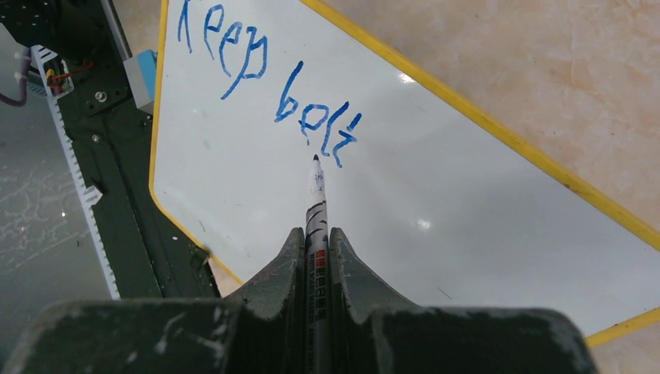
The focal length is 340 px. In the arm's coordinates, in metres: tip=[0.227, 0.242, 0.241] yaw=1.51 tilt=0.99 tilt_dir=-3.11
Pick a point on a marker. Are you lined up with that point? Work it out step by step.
Marker: pixel (314, 234)
Where the gripper would land if it went straight down: (353, 231)
Error right in the picture: about 0.000 m
Error up in the picture: about 0.001 m
Picture right, in the arm's axes = (cos(yaw), sin(yaw)) = (cos(1.51), sin(1.51)) = (0.061, 0.998)
Picture up, in the arm's axes = (-sin(yaw), cos(yaw)) = (-0.998, 0.061)
Move = error right * picture right + error up * picture up = 0.000 * (0.061, 0.998) + 0.001 * (-0.998, 0.061) = (-0.001, 0.000) m
Target = tip + move = (0.227, 0.242) + (-0.001, 0.000) = (0.226, 0.242) m
Length of the move = sqrt((-0.001)^2 + 0.000^2) = 0.001 m
Lined up (within 0.02 m)? 0.001 < 0.02, so yes
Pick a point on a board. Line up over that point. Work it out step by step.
Board: pixel (477, 235)
Where the gripper would land if it went straight down: (353, 231)
Error right in the picture: about 0.082 m
Error up in the picture: about 0.000 m
Picture right, in the arm's axes = (cos(yaw), sin(yaw)) = (cos(1.51), sin(1.51)) = (0.061, 0.998)
Picture up, in the arm's axes = (-sin(yaw), cos(yaw)) = (-0.998, 0.061)
Move = error right * picture right + error up * picture up = 0.082 * (0.061, 0.998) + 0.000 * (-0.998, 0.061) = (0.005, 0.082) m
Target = tip + move = (0.227, 0.242) + (0.005, 0.082) = (0.232, 0.324) m
Length of the move = sqrt(0.005^2 + 0.082^2) = 0.082 m
Lined up to begin with (within 0.02 m)? 0.082 >= 0.02, so no
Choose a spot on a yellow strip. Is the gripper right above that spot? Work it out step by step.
Yellow strip: pixel (156, 114)
Where the gripper would land if it went straight down: (353, 231)
Error right in the picture: about -0.170 m
Error up in the picture: about 0.104 m
Picture right, in the arm's axes = (cos(yaw), sin(yaw)) = (cos(1.51), sin(1.51)) = (0.061, 0.998)
Picture up, in the arm's axes = (-sin(yaw), cos(yaw)) = (-0.998, 0.061)
Move = error right * picture right + error up * picture up = -0.170 * (0.061, 0.998) + 0.104 * (-0.998, 0.061) = (-0.114, -0.163) m
Target = tip + move = (0.227, 0.242) + (-0.114, -0.163) = (0.113, 0.079) m
Length of the move = sqrt((-0.114)^2 + (-0.163)^2) = 0.199 m
Lined up (within 0.02 m)? 0.199 >= 0.02, so no
